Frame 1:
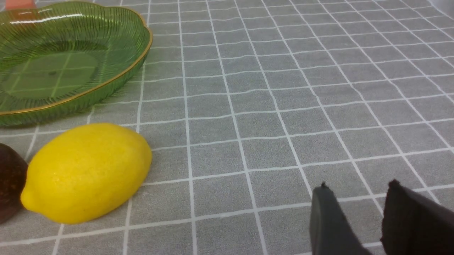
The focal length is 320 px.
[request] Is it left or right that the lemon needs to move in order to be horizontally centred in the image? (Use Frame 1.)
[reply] Right
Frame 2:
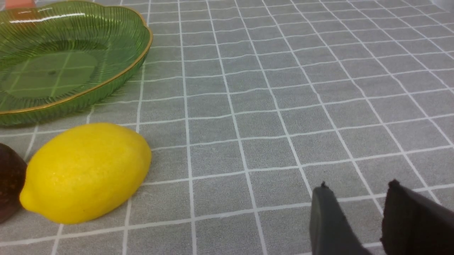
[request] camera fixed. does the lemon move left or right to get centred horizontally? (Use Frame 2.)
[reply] Right
